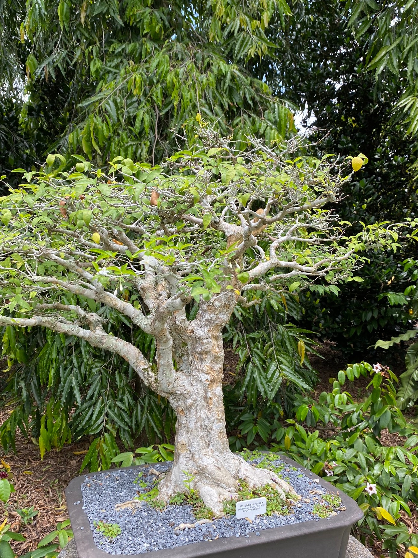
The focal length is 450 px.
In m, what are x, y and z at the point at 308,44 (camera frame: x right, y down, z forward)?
(0.81, -1.91, 3.64)

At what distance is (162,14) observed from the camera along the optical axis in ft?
7.02

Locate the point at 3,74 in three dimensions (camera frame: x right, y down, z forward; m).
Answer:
(-1.34, -1.33, 2.87)

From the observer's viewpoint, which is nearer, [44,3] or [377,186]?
[44,3]

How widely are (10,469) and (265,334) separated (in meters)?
1.59

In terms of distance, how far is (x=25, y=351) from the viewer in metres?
2.26

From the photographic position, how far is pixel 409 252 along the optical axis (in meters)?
3.57

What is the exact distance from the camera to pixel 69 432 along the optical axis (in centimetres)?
220

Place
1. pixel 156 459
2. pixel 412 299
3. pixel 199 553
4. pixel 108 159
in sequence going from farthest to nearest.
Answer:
pixel 412 299, pixel 108 159, pixel 156 459, pixel 199 553

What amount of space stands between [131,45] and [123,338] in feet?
4.65

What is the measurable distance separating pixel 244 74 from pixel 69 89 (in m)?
1.28

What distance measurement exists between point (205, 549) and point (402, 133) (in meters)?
3.25

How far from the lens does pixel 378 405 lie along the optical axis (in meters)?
2.01

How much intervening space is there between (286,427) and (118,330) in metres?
1.20

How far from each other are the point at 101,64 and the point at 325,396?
1.89m

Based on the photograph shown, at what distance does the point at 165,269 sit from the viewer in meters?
1.18

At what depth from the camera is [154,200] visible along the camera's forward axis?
119 centimetres

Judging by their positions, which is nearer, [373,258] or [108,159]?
[108,159]

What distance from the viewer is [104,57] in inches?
87.5

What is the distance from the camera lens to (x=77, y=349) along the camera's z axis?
2198 mm

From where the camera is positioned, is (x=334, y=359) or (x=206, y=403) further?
(x=334, y=359)

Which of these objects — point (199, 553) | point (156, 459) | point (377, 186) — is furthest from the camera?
point (377, 186)

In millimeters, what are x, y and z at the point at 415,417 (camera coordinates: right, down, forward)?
(1267, 847, 2836)
